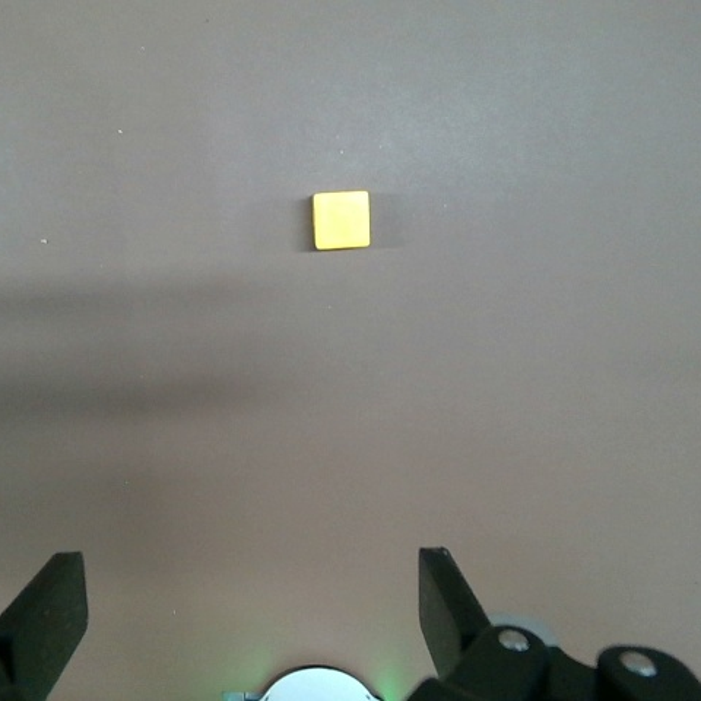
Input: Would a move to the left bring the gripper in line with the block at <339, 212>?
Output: nope
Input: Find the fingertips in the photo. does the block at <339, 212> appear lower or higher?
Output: higher
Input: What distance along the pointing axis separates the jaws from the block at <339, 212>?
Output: approximately 37.4 cm
